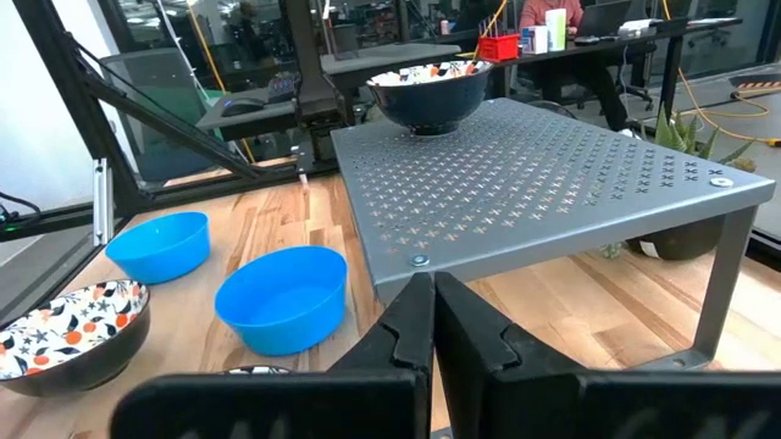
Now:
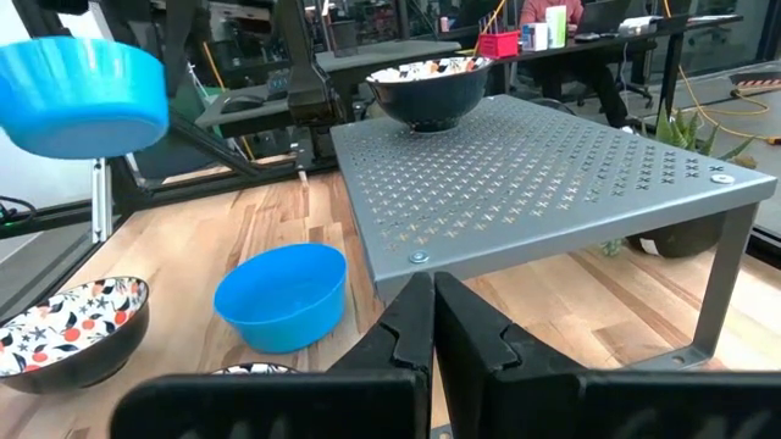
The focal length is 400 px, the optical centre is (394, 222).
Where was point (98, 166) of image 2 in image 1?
[99, 169]
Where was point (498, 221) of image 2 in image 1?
[498, 224]
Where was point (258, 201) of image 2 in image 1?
[258, 204]
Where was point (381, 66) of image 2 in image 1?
[382, 69]
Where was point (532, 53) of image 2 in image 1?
[532, 55]
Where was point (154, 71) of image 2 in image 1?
moved
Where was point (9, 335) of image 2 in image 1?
[10, 338]
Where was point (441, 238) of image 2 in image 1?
[441, 241]
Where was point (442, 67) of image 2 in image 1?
[442, 71]
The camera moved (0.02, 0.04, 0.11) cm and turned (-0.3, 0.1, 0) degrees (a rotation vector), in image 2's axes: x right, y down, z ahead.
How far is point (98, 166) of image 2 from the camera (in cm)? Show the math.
Match in image 1: (99, 169)
Lens distortion: small
Without the rotation = (99, 169) rotated by (0.3, -0.1, 0) degrees = (98, 167)
Disparity in y = 167 - 166 = 1 px, too small to triangulate
Depth ≈ 65.8 cm
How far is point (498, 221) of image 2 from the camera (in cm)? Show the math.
Match in image 1: (498, 224)
Lens distortion: small
Without the rotation = (498, 224) rotated by (0.3, -0.1, 0) degrees = (497, 222)
Disparity in x = 497 - 498 = -1 px, too small to triangulate
Depth ≈ 21.4 cm
